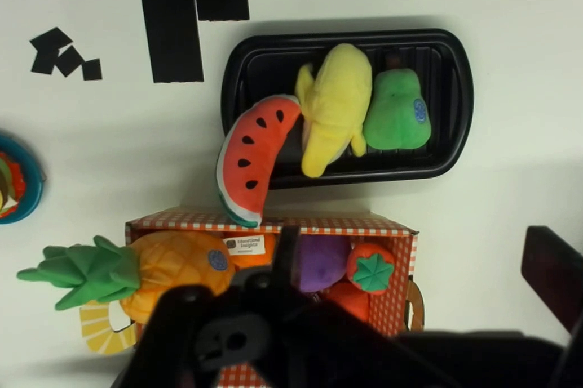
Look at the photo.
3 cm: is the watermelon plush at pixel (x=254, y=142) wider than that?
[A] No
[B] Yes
B
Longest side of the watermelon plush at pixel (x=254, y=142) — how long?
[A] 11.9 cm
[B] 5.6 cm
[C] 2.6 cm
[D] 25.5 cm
A
